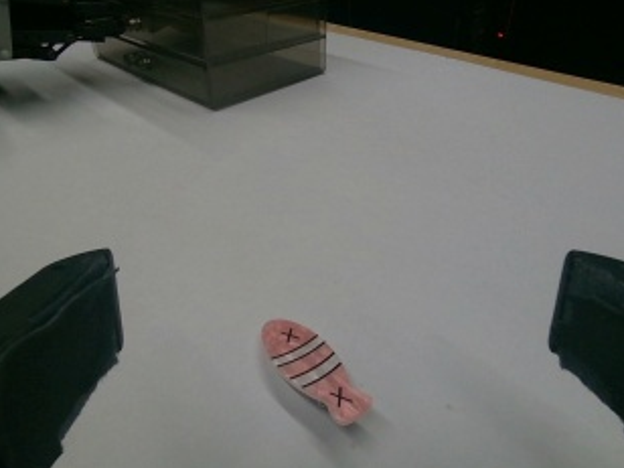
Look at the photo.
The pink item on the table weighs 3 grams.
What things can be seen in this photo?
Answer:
A small striped object, a drawer unit, two dark gripper fingers and a white tabletop are in view.
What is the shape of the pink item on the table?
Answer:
It is shaped like a fish, with a rounded body and a small tail.
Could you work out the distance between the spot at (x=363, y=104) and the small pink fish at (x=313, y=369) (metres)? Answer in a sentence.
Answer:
The real-world distance between the spot at (x=363, y=104) and the small pink fish at (x=313, y=369) is approximately 0.27 meters.
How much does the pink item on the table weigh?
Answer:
3 grams
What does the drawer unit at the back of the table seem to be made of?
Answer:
Translucent dark plastic
